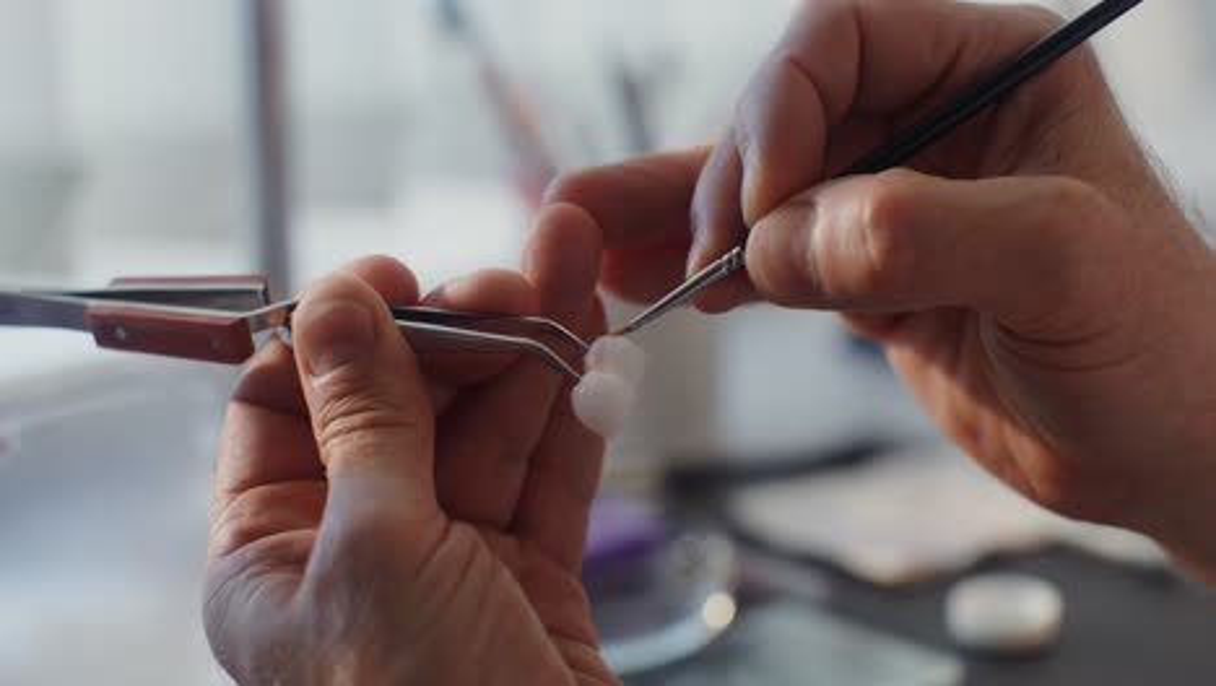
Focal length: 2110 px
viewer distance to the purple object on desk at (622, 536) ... 692 mm.
